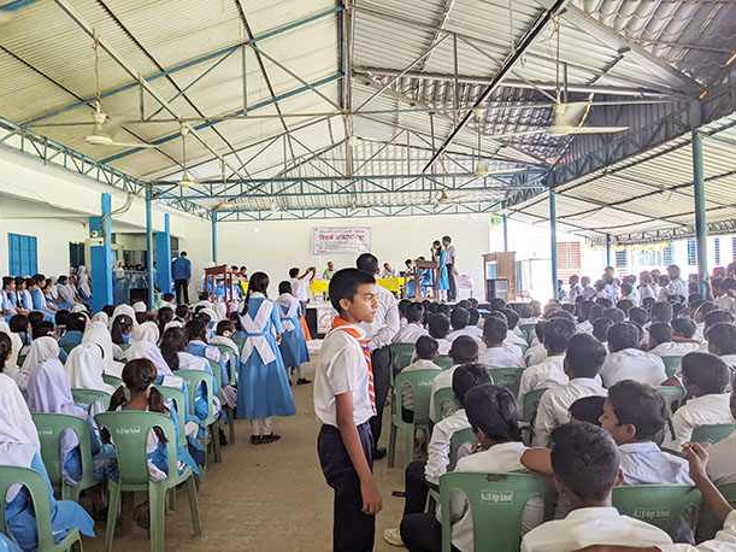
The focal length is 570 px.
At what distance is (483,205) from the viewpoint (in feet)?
71.0

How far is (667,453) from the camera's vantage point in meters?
2.11

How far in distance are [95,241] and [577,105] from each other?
10.5 m

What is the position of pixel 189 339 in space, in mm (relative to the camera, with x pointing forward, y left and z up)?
(5031, 1575, -558)

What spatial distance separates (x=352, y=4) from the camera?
846cm

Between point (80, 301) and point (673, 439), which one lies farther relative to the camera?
point (80, 301)

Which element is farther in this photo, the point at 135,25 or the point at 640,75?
the point at 640,75

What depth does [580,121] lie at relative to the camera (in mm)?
10974

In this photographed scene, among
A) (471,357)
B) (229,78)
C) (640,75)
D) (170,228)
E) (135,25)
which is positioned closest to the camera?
(471,357)

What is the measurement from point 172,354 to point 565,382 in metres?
2.79

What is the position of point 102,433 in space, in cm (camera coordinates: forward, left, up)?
(311, 145, -86)

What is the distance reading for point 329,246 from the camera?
20.6 meters

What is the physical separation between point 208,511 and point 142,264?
18.4 m

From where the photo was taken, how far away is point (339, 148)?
687 inches

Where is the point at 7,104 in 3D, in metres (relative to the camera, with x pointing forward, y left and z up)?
(8.24, 5.23, 2.49)

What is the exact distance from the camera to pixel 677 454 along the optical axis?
86.0 inches

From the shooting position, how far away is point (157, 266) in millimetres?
17637

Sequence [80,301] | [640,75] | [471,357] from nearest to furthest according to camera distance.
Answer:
[471,357]
[640,75]
[80,301]

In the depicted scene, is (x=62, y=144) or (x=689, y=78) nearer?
(x=689, y=78)

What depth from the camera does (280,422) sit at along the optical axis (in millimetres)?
5716

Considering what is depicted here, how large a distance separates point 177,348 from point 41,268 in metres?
12.2

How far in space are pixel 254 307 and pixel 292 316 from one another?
2134 mm

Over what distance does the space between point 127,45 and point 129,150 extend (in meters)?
4.77
